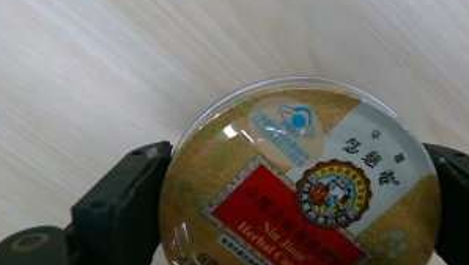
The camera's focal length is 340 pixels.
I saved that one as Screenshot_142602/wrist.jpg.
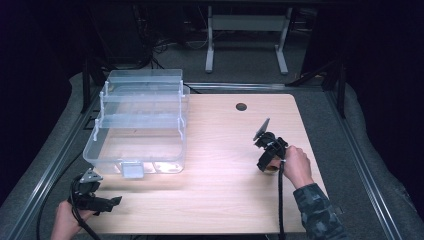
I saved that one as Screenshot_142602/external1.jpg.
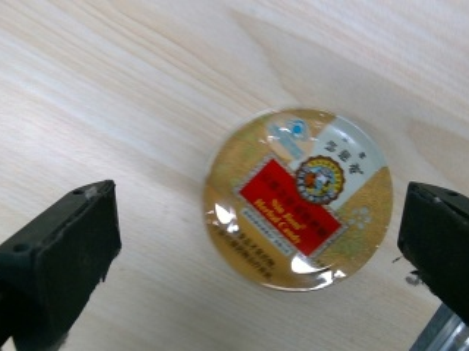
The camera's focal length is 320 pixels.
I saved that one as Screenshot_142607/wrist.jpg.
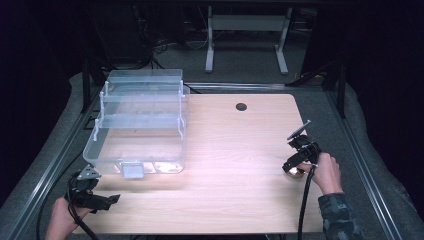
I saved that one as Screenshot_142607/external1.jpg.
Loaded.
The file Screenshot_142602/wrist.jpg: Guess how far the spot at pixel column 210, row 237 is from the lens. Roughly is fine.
From the look of it, the spot at pixel column 210, row 237 is 7 cm from the camera.

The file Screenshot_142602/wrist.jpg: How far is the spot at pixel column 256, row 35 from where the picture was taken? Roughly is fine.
The depth of the spot at pixel column 256, row 35 is 13 cm.

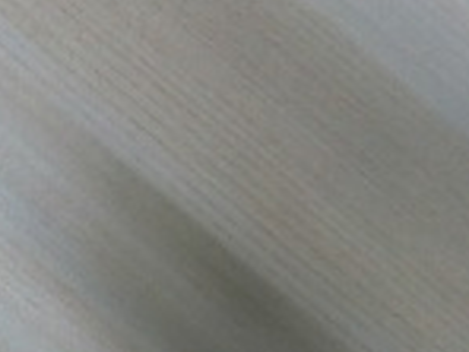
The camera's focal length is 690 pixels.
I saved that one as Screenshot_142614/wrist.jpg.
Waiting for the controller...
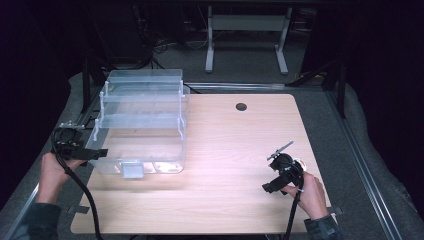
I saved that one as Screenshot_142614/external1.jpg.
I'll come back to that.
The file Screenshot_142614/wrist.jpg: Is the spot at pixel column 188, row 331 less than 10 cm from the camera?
No

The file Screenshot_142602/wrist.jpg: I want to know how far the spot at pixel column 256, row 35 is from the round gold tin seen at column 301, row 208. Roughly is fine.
The distance separating the spot at pixel column 256, row 35 and the round gold tin seen at column 301, row 208 is roughly 8 cm.

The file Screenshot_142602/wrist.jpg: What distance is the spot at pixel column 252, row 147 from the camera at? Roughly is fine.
The camera sees the spot at pixel column 252, row 147 at a depth of 7 cm.

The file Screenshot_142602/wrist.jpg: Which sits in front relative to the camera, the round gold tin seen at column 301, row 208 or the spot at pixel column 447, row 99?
Of the round gold tin seen at column 301, row 208 and the spot at pixel column 447, row 99, the one in front from the camera's view is the round gold tin seen at column 301, row 208.

